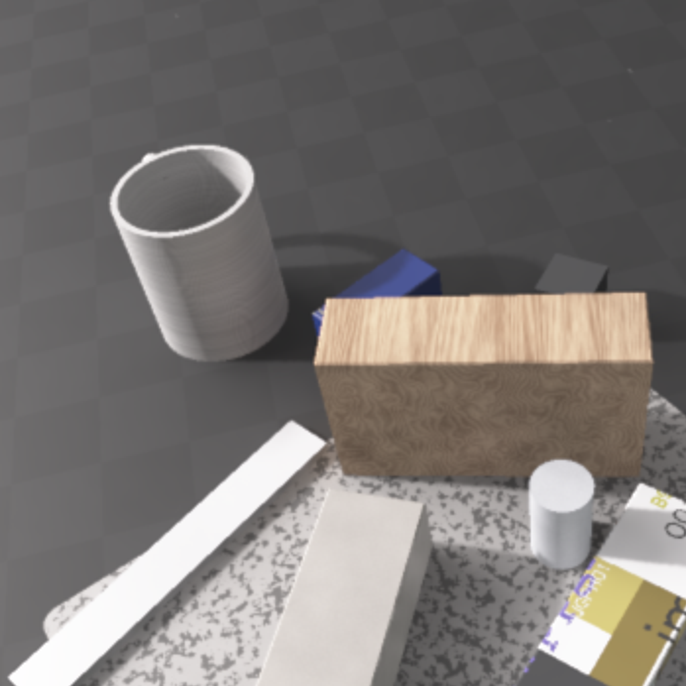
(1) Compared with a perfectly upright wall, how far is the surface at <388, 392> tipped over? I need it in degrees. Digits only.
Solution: 0
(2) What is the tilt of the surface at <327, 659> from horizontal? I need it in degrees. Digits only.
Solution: 0
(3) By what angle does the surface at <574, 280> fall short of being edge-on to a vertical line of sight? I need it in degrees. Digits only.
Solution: 90
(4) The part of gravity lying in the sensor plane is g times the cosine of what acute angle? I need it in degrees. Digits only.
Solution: 45
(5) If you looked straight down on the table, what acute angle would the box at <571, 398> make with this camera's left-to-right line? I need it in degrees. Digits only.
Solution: 7
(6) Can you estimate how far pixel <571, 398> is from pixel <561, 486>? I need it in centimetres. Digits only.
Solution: 3.8
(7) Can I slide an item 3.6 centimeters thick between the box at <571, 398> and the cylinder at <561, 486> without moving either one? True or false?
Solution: False
